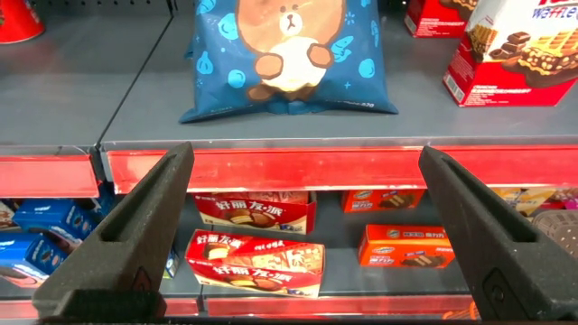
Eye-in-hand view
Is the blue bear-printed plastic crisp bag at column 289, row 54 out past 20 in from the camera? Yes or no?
No
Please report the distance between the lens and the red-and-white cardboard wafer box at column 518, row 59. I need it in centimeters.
Roughly 25 cm
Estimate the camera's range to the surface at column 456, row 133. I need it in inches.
Roughly 11 in
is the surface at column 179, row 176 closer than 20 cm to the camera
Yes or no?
Yes
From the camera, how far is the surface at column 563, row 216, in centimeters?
Roughly 30 cm
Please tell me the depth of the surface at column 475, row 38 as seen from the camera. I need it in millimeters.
Roughly 261 mm
